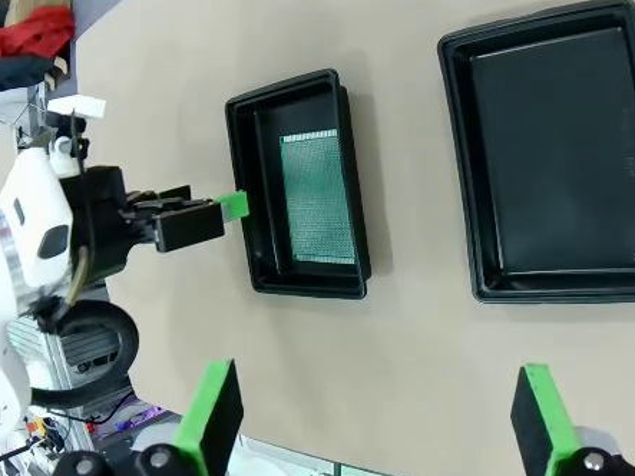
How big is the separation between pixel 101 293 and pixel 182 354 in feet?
4.002

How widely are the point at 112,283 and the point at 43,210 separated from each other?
0.490m

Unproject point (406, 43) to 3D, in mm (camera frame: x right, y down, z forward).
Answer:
(68, -153, 380)

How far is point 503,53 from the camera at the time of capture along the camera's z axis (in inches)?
12.99

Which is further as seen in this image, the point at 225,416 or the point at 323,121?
the point at 323,121

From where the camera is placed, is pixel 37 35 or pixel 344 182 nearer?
pixel 344 182

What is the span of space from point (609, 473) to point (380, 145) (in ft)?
1.162

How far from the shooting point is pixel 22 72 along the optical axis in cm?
244.6

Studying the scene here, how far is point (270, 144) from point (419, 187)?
16.6cm

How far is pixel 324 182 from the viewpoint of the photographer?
456mm

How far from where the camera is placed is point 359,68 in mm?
413

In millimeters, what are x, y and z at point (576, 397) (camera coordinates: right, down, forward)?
(194, 123, 341)

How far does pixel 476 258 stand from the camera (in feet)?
1.142

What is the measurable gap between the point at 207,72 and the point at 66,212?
0.918 feet

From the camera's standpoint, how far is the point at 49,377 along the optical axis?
156.3 cm

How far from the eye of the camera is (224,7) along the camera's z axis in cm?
50.3

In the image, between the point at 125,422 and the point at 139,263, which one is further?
the point at 125,422

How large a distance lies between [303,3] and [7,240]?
31.9cm

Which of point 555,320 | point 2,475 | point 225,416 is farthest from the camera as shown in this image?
point 2,475

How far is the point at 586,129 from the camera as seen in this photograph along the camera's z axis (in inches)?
12.00

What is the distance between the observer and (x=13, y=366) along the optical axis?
33.3cm

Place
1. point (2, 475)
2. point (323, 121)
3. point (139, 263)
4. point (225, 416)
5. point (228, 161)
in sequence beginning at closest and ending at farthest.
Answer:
point (225, 416) < point (323, 121) < point (228, 161) < point (139, 263) < point (2, 475)

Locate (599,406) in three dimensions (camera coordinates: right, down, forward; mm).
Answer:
(209, 128, 330)
